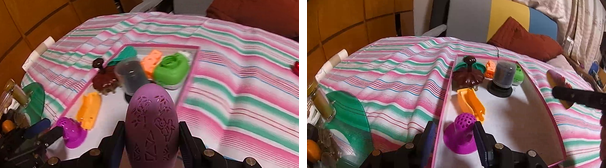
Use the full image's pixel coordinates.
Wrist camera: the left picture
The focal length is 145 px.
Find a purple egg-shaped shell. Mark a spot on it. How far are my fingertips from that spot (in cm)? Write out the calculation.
Where the fingertips would meet: pixel (152, 126), depth ≈ 12.9 cm
Purple egg-shaped shell: pixel (152, 131), depth ≈ 10.0 cm
Forward = object depth - fingertip depth = 10.0 - 12.9 = -2.9 cm
Right of the fingertips ≈ 0.0 cm
Down from the fingertips ≈ -0.4 cm
Total distance = √(forward² + right² + down²) = √((-2.9)² + 0.0² + (-0.4)²) = 2.9 cm
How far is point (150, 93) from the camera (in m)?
0.114
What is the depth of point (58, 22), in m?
0.717
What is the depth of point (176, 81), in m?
0.215
